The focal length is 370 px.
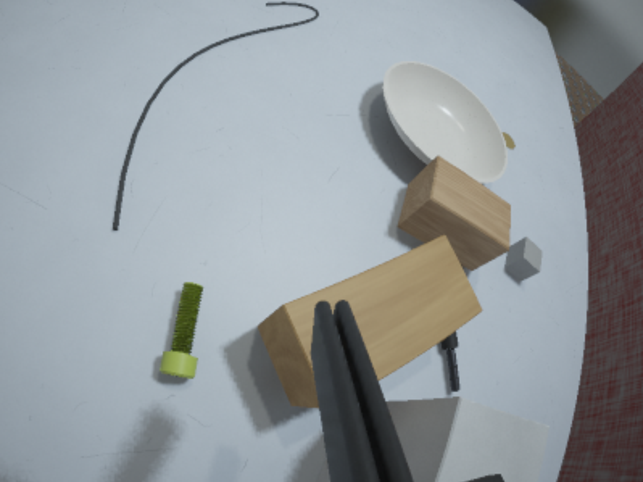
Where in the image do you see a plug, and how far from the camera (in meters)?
(452, 363), 0.233 meters

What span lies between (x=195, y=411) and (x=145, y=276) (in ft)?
0.27

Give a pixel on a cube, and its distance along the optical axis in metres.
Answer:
[524, 258], 0.280 metres

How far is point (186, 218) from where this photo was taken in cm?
21.4

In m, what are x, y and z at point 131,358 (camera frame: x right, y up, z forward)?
(-0.099, -0.065, 0.171)

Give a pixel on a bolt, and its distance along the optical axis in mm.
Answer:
[184,334], 175 mm

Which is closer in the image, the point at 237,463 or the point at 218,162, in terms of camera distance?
the point at 237,463

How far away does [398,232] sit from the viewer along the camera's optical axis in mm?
269

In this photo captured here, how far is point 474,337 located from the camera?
0.847ft

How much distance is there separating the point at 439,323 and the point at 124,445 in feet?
0.57

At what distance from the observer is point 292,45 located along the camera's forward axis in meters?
0.32

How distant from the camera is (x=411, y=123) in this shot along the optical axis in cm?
32.2

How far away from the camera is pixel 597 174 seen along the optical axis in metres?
0.78

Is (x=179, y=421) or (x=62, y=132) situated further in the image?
(x=62, y=132)

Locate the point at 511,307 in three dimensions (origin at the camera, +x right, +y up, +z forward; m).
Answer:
(0.164, -0.058, 0.285)

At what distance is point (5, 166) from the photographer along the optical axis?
176 mm

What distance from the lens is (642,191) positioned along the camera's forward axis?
59.9cm

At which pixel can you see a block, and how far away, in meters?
(385, 315), 0.174 meters

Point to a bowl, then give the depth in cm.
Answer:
[443, 120], 34.5 cm

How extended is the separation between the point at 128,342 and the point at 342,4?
16.99 inches

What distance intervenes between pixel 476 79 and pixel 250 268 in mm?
394
